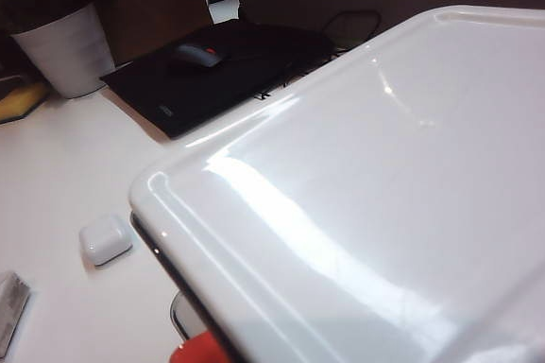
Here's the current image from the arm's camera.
The white pot at (x=64, y=50) has a depth from the camera of 77.3cm.
Out of the mouse at (x=195, y=55) and the white rounded case at (x=106, y=240), closest to the camera is the white rounded case.
The white rounded case at (x=106, y=240) is roughly 4.3cm across.
